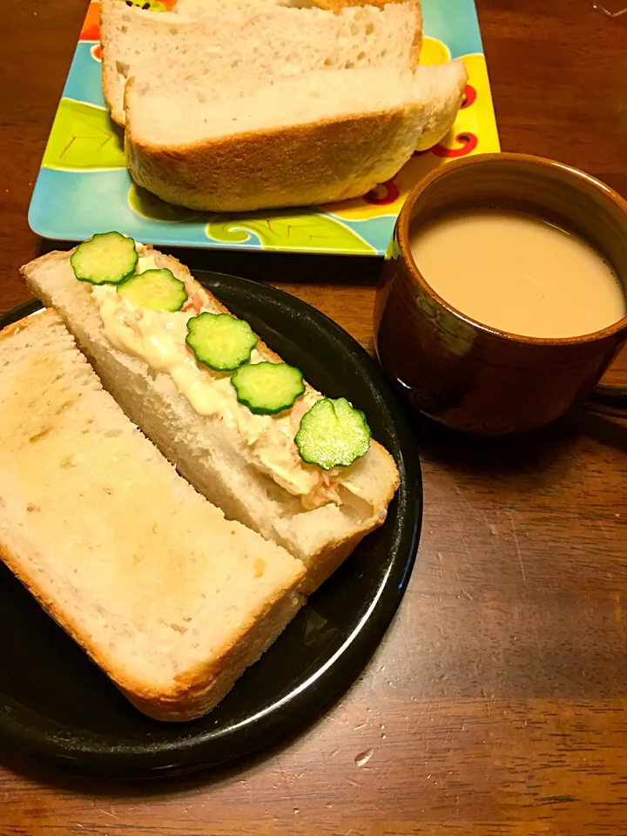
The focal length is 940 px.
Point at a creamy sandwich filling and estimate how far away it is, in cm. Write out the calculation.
Pixel: (217, 389)
Endpoints: (99, 285), (340, 504)
Apparent size = √((340 − 99)² + (504 − 285)²) = 326 px
Real size ≈ 9.9 cm
Distance = focal length × real size ÷ apparent size = 940 × 9.9 ÷ 326 = 28.5 cm
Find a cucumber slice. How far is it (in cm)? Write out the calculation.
Pixel: (333, 434)
Endpoints: (299, 448), (365, 420)
Apparent size = √((365 − 299)² + (448 − 420)²) = 72 px
Real size ≈ 2.1 cm
Distance = focal length × real size ÷ apparent size = 940 × 2.1 ÷ 72 = 27.4 cm
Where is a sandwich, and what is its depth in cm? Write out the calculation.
Pixel: (220, 400)
Endpoints: (48, 253), (364, 535)
Apparent size = √((364 − 48)² + (535 − 253)²) = 424 px
Real size ≈ 12.9 cm
Distance = focal length × real size ÷ apparent size = 940 × 12.9 ÷ 424 = 28.6 cm
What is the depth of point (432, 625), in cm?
28.8
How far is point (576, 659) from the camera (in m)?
0.285
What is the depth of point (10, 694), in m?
0.258
